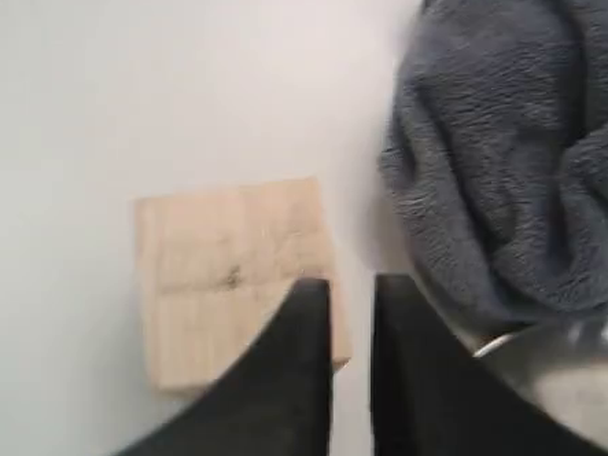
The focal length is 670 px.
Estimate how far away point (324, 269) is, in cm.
28.1
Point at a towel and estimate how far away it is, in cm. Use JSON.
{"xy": [588, 127], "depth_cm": 32.5}
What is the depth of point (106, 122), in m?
0.39
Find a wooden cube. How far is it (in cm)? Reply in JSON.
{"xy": [221, 252], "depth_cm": 27.9}
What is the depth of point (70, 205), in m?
0.37
